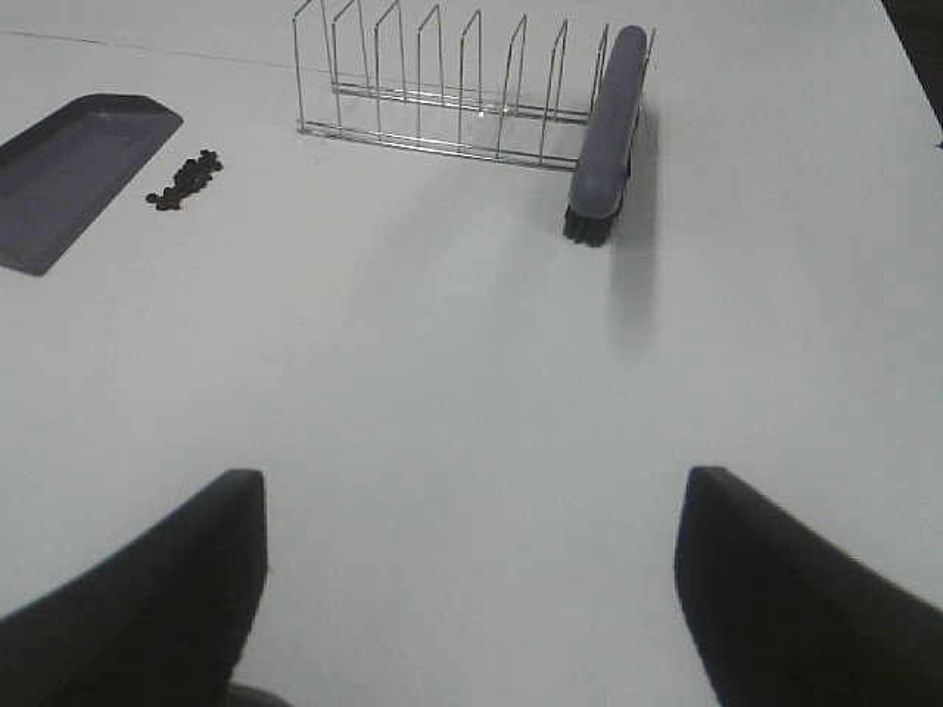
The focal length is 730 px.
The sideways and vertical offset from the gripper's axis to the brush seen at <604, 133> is 101 mm right and 16 mm up.
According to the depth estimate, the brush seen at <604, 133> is 511 mm from the camera.
